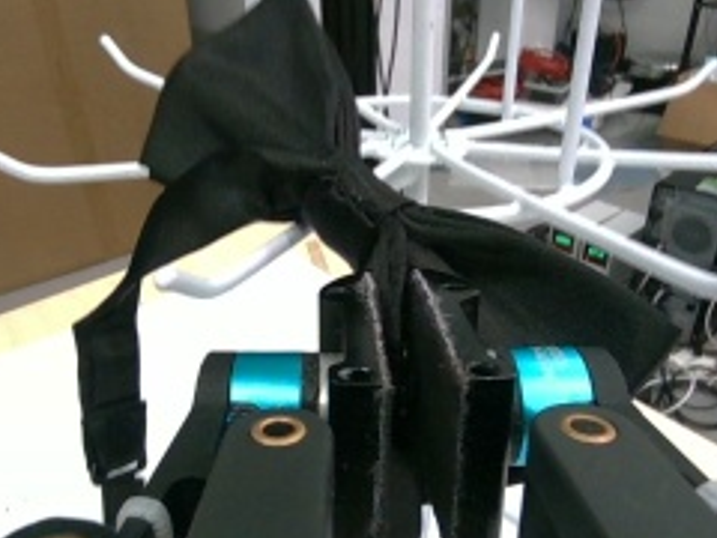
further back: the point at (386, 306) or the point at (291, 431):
point at (386, 306)
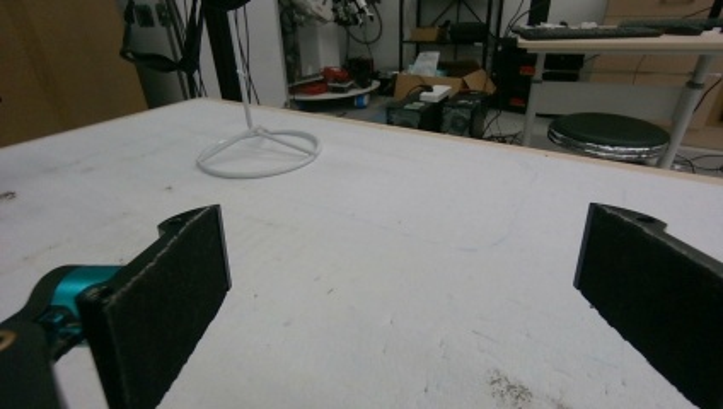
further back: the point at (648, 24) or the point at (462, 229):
point at (648, 24)
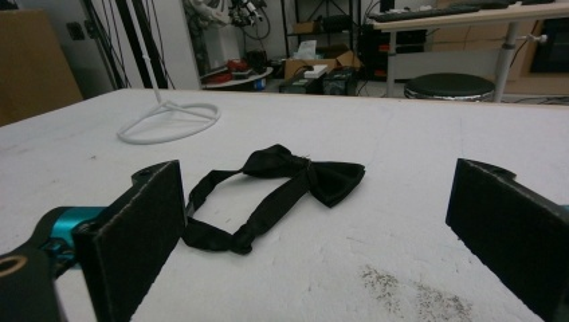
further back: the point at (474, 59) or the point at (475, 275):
point at (474, 59)
